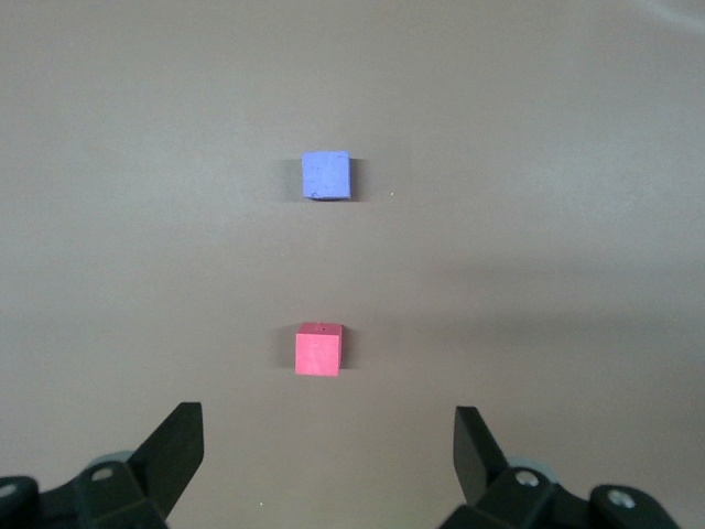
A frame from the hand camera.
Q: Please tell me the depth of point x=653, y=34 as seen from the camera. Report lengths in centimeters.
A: About 58.2 cm
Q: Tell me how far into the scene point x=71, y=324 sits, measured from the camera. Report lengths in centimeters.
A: About 65.5 cm
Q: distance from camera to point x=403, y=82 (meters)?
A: About 0.598 m
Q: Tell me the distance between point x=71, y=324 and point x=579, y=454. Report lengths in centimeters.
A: About 81.5 cm
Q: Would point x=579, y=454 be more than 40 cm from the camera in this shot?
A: Yes
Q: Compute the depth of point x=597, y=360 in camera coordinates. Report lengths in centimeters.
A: About 64.0 cm
